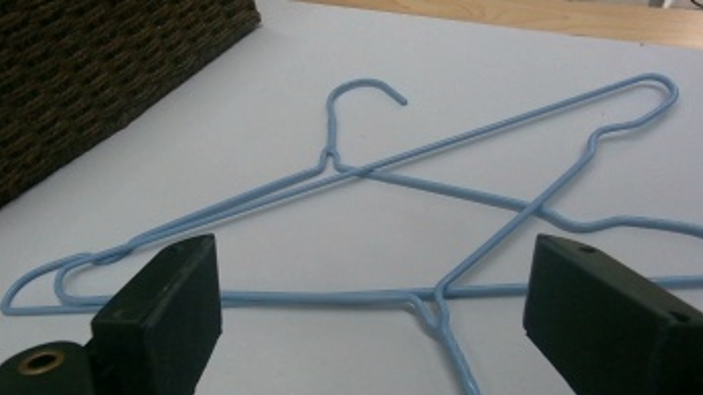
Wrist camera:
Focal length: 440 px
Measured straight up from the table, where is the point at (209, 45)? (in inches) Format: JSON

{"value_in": 0.6}

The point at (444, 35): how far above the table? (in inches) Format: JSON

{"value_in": 0.0}

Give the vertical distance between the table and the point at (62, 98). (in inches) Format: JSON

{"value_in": 1.8}

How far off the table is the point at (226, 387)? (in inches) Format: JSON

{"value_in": 0.0}

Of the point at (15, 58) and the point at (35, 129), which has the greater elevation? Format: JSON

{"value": "point at (15, 58)"}

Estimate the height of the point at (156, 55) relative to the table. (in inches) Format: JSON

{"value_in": 1.3}

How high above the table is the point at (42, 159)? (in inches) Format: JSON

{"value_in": 0.6}

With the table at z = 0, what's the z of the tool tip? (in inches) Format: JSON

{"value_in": 3.9}

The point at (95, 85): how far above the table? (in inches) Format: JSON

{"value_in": 1.6}

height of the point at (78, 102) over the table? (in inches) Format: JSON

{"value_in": 1.4}

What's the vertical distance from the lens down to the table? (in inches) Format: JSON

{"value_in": 7.5}

